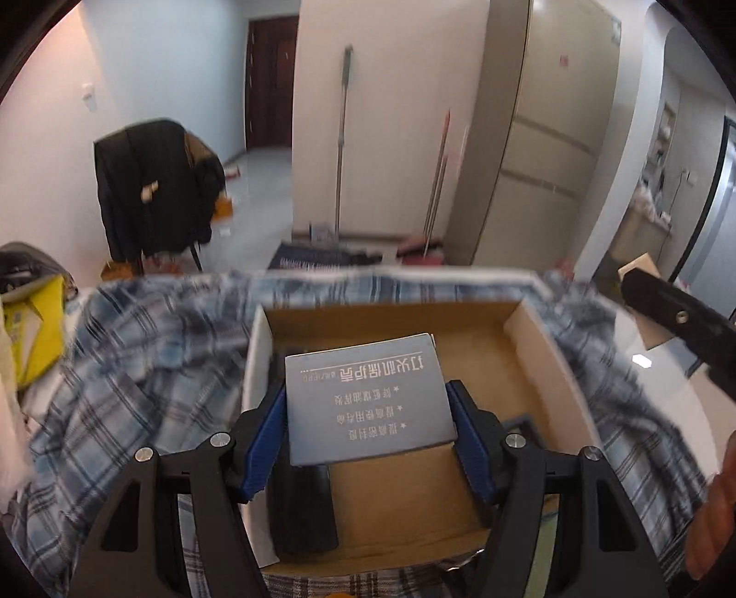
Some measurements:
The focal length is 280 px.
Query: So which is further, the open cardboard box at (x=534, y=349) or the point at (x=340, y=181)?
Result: Farther: the point at (x=340, y=181)
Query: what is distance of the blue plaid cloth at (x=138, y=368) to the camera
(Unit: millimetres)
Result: 176 mm from the camera.
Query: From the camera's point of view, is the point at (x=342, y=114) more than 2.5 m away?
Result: no
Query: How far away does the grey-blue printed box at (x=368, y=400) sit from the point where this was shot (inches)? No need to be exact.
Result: Roughly 4 in.
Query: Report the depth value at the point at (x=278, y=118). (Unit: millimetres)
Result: Its depth is about 3185 mm.
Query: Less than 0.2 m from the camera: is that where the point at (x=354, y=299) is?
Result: no
